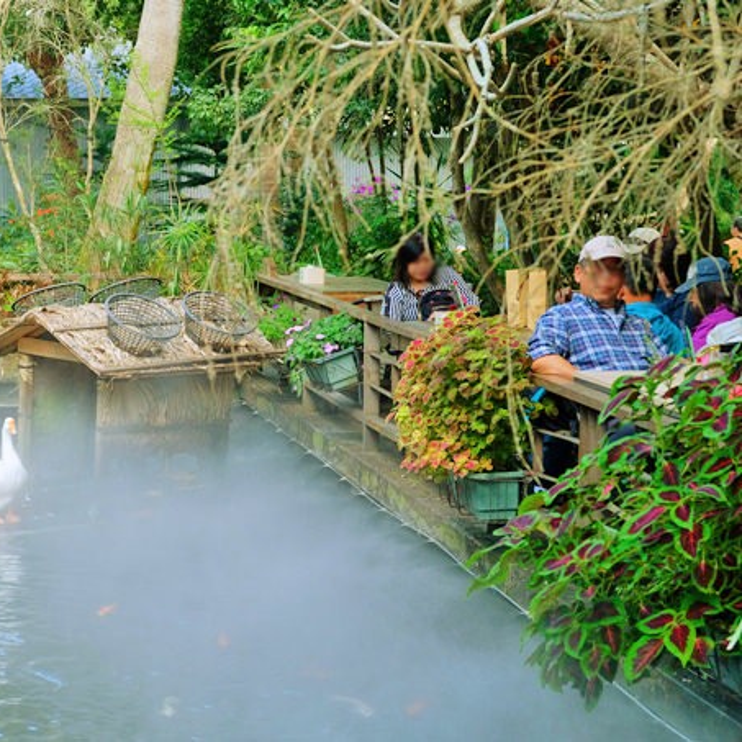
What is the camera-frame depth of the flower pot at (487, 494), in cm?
752.7
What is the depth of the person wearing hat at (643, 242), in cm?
816.4
